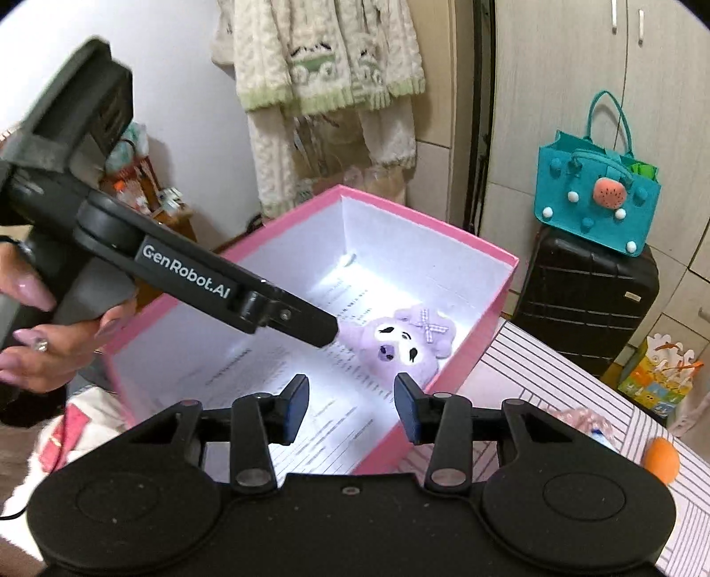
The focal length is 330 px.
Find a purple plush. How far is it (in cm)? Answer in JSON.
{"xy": [385, 345], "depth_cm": 28.7}
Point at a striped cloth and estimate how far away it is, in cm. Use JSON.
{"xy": [518, 367], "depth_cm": 29.9}
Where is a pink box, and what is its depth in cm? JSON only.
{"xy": [360, 255], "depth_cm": 39.1}
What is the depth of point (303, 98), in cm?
70.8
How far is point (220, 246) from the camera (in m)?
1.481
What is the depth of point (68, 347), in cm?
11.9
